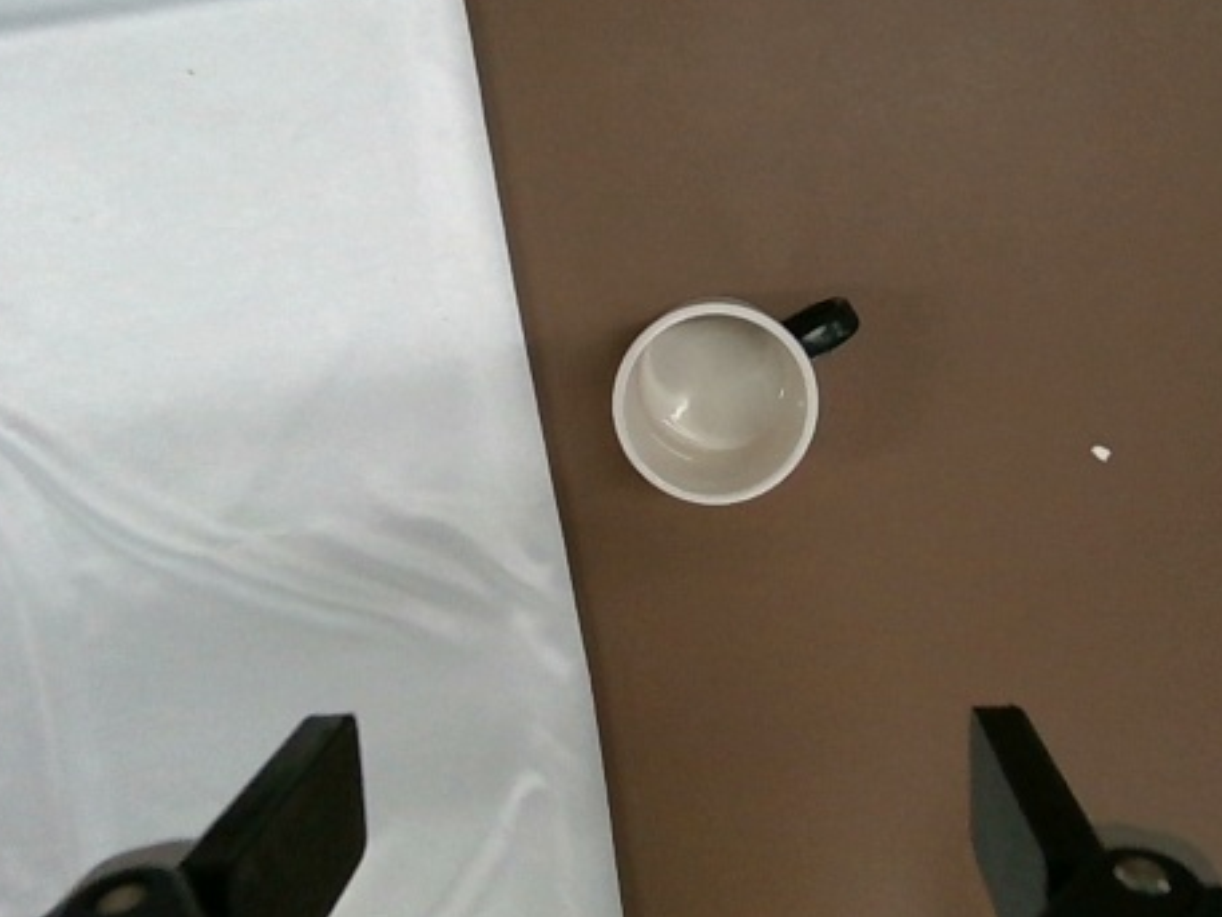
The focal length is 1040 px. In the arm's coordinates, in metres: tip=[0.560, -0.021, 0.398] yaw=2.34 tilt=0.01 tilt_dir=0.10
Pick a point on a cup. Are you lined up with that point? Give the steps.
Cup: pixel (715, 397)
Spot straight below the gripper: (716, 364)
Gap right in the picture ≈ 0.000 m
Gap up in the picture ≈ -0.018 m
Picture right, in the arm's axes = (cos(yaw), sin(yaw)) = (cos(2.34), sin(2.34)) = (-0.696, 0.718)
Picture up, in the arm's axes = (-sin(yaw), cos(yaw)) = (-0.718, -0.696)
Move = gap right · picture right + gap up · picture up = 0.000 · (-0.696, 0.718) + (-0.018) · (-0.718, -0.696) = (0.013, 0.013) m
New position = tip + move = (0.560, -0.021) + (0.013, 0.013) = (0.573, -0.008) m
Length of the move = √(0.013² + 0.013²) = 0.018 m
Lined up (within 0.02 m)? 0.018 < 0.02, so yes
